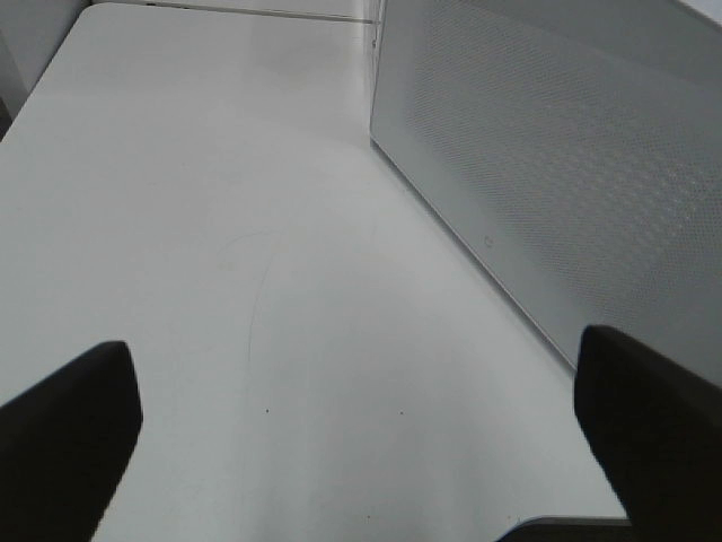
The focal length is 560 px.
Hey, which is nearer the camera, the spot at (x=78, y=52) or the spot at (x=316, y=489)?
the spot at (x=316, y=489)

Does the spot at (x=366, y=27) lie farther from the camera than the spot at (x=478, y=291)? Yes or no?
yes

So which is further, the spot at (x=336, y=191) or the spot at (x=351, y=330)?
the spot at (x=336, y=191)

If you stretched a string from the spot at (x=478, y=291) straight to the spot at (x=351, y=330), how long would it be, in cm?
about 10.7cm

